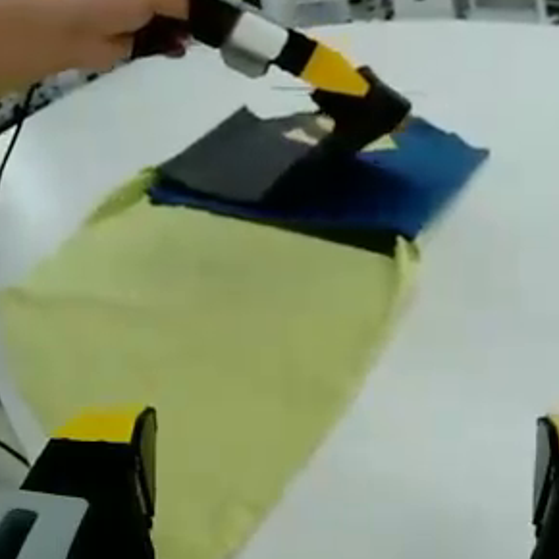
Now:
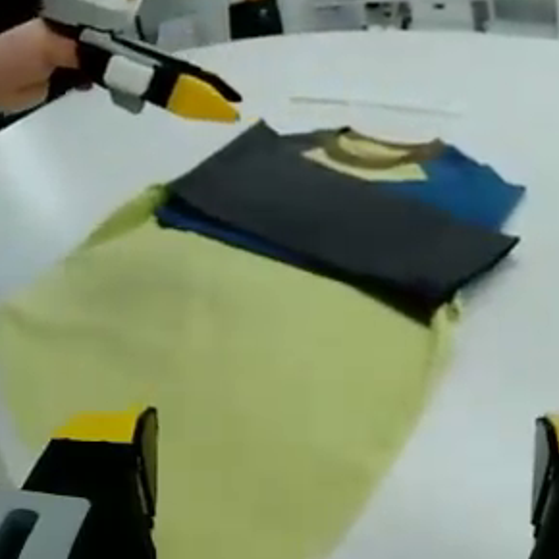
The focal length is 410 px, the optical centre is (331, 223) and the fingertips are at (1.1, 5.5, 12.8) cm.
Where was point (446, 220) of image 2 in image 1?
[412, 180]
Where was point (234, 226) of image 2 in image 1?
[219, 197]
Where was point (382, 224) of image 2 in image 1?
[353, 186]
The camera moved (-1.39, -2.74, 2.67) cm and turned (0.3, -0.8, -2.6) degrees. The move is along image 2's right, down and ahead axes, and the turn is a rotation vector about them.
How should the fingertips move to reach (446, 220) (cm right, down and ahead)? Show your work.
In image 1: (412, 180)
Lens distortion: small
With the camera's turn undone = (412, 180) rotated by (-0.3, 0.8, 2.6) degrees = (420, 186)
Parallax in y = 186 − 220 = -34 px
Pixels from centre = 186 − 223 = -37 px
Depth = (focal length × move down − pixels from centre × move ahead) ÷ parallax = (410 × (-2.74) − (-37) × 2.67) ÷ (-34) = (-1123.4 − (-98.79)) ÷ (-34) = -1024.61 ÷ (-34) = 30.1 cm
Right of the camera ≈ 8.6 cm
Down from the camera ≈ -0.2 cm
Offset = (right, down, depth) − fingertips = (8.6, -0.2, 30.1) − (1.1, 5.5, 12.8) = (7.5, -5.7, 17.3) cm
Would the fingertips close on that exact spot? no
